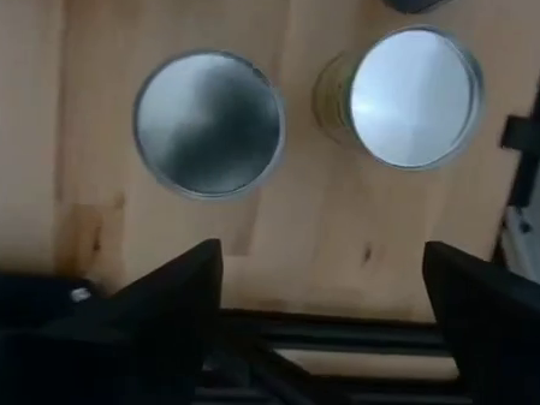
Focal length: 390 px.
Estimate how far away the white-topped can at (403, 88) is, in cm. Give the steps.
Physical span ≈ 6.6 cm
Opposite edges: (373, 154), (432, 26)
Apparent span = sqrt((432 - 373)^2 + (154 - 26)^2) = 141 px
Depth = focal length * physical span / apparent span = 390 * 6.6 / 141 = 18.3 cm
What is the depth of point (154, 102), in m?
0.169
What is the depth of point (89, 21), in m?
0.241
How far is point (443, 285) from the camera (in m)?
0.095
